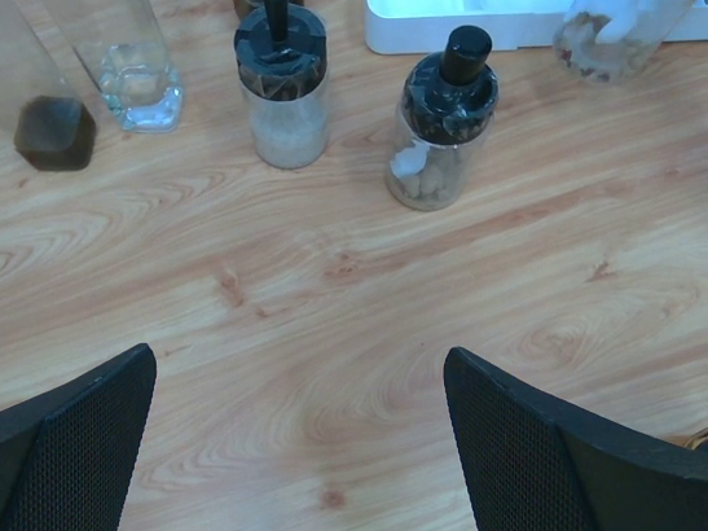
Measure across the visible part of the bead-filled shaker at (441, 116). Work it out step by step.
True size ≈ 5.7 cm
Endpoints: (400, 103), (485, 130)
Size in the image = √((485 - 400)² + (130 - 103)²) = 89 px
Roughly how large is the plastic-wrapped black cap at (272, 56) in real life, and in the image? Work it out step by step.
True size ≈ 6.5 cm
Endpoints: (245, 86), (313, 13)
Size in the image = √((313 - 245)² + (86 - 13)²) = 100 px
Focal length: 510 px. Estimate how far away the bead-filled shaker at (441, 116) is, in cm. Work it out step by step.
Distance = focal length · true size / size in the image = 510 · 5.7 / 89 = 32.7 cm
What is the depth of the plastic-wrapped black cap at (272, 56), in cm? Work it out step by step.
Distance = focal length · true size / size in the image = 510 · 6.5 / 100 = 33.1 cm
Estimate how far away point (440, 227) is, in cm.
40.0
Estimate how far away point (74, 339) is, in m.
0.39
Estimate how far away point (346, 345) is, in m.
0.37
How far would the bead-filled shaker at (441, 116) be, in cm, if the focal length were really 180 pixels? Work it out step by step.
Distance = focal length · true size / size in the image = 180 · 5.7 / 89 = 11.5 cm
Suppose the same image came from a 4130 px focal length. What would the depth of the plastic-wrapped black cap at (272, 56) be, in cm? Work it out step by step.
Distance = focal length · true size / size in the image = 4130 · 6.5 / 100 = 268.4 cm
